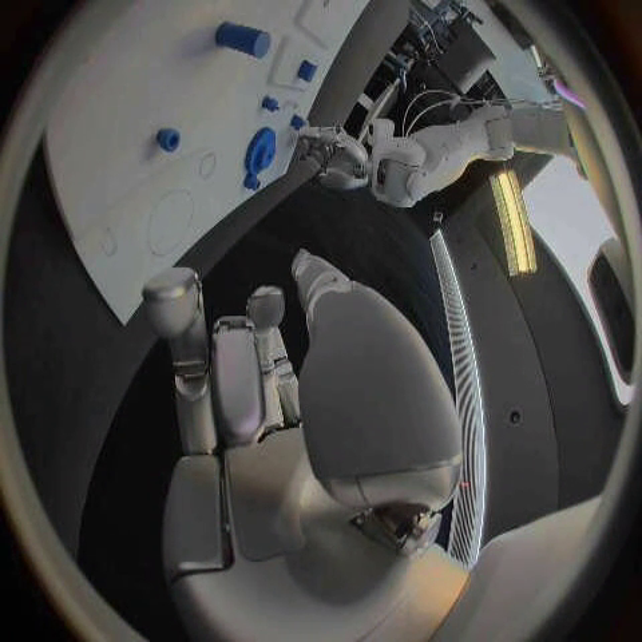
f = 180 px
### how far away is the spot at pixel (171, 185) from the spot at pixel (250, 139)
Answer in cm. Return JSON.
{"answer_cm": 12.4}

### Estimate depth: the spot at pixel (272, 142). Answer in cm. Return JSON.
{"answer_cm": 20.7}

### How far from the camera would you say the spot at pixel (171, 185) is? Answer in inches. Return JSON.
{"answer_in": 4.5}

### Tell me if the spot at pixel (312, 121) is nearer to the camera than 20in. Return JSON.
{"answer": true}

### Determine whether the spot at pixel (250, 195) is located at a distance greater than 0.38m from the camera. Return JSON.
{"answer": false}

